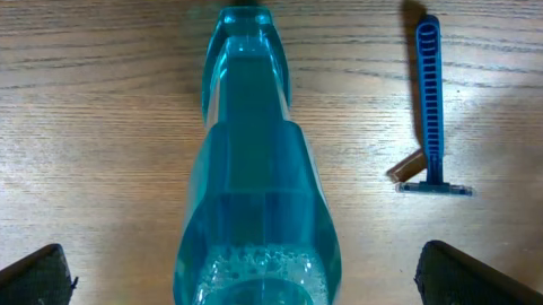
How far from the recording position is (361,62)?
192mm

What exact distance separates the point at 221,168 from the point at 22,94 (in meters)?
0.169

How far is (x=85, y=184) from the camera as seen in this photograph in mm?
225

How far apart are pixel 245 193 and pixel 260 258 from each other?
1.2cm

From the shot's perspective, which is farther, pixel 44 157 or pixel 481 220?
pixel 481 220

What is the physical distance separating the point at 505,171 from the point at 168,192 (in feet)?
0.719

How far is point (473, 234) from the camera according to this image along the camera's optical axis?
0.936 ft

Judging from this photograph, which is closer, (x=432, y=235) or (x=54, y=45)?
(x=54, y=45)

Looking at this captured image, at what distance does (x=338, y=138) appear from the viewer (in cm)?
22.0

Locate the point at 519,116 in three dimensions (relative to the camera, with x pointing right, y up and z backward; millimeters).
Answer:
(145, 21, -222)

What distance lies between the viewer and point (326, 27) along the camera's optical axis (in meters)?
0.179

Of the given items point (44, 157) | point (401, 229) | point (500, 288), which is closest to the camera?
point (500, 288)

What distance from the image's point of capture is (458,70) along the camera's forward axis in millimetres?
200

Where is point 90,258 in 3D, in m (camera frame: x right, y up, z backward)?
(-0.135, -0.078, -0.268)

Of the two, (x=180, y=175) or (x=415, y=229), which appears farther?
(x=415, y=229)

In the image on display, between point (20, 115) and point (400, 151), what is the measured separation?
0.726 feet

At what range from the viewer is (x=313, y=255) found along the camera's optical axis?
0.226 ft

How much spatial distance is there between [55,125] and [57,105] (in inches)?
0.54

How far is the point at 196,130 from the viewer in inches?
8.19

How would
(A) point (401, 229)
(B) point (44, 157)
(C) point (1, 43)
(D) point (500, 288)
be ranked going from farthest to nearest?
(A) point (401, 229) > (B) point (44, 157) > (C) point (1, 43) > (D) point (500, 288)

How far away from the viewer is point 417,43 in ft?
0.593

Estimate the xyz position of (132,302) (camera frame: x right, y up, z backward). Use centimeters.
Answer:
(-11.6, -12.5, -30.5)

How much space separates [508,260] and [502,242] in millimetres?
26
